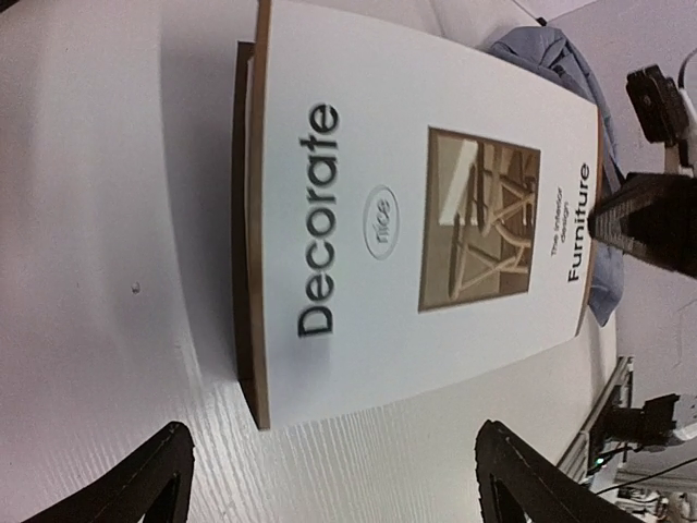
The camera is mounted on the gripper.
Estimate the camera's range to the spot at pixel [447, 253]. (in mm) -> 152
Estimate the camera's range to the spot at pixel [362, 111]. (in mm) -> 124
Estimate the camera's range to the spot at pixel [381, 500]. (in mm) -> 209
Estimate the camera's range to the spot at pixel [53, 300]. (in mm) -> 121
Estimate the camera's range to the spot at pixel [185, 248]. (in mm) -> 159
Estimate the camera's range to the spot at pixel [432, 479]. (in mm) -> 239
